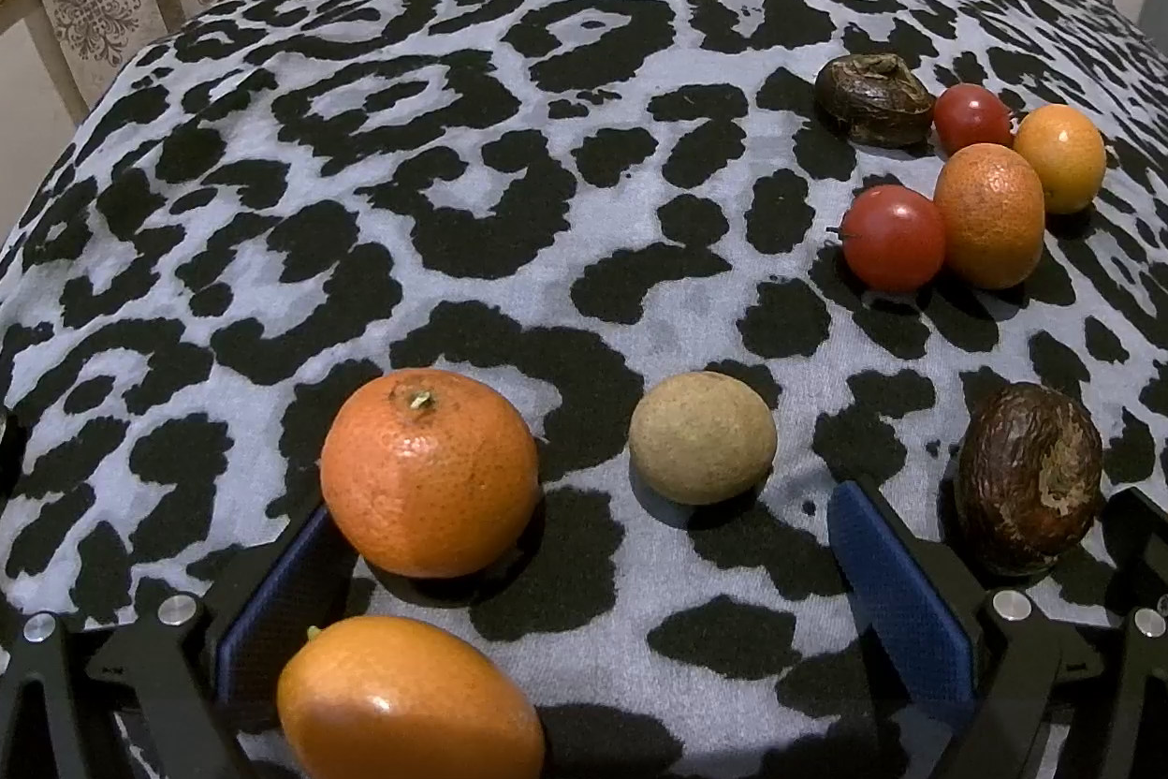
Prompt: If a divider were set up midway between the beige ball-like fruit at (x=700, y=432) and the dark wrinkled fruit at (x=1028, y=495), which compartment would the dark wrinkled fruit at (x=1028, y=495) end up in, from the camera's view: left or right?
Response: right

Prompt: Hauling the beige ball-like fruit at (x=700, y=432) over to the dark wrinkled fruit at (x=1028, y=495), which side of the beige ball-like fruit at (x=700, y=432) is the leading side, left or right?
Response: right

